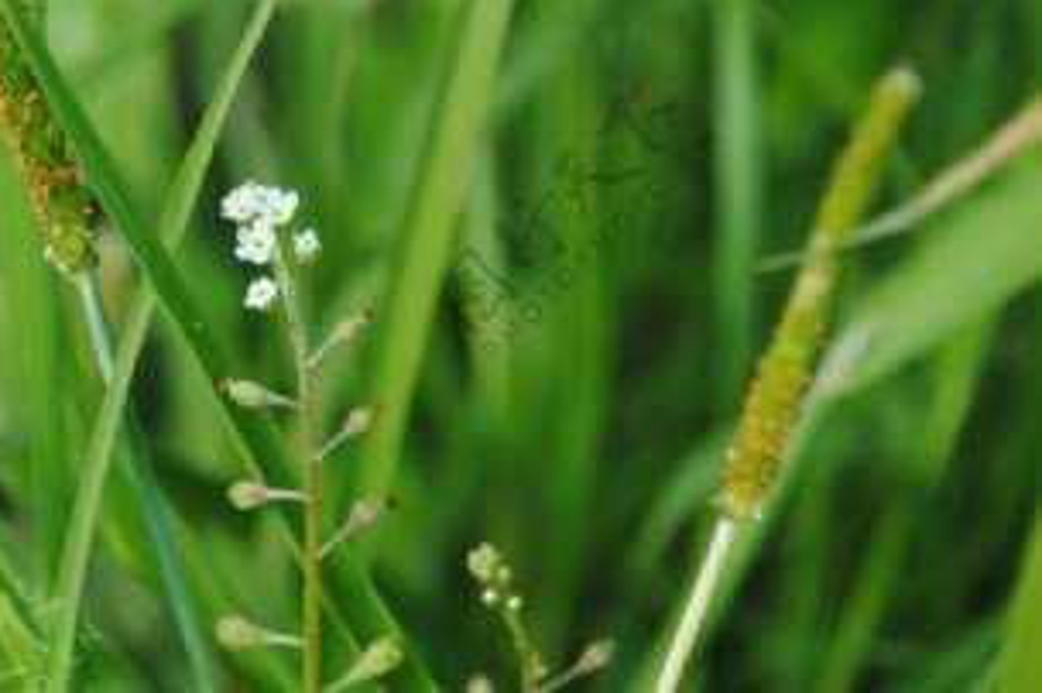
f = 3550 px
### Whats the length of the green seed pod @ column 810, row 303
around 0.033 metres

